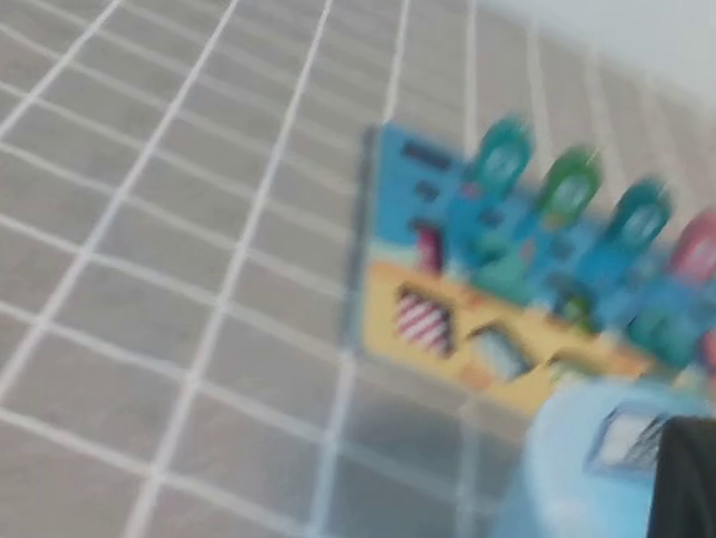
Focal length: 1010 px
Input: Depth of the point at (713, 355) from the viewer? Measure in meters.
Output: It's about 0.457 meters away.
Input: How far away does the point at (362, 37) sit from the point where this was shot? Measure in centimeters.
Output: The camera is 61.4 centimeters from the point at (362, 37).
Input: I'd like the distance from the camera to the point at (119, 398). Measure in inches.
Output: Roughly 11.6 inches.
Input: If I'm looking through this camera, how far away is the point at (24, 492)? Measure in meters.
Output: 0.256 meters, roughly.
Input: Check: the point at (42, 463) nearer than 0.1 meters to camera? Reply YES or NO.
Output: NO
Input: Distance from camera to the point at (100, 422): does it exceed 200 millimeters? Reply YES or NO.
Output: YES
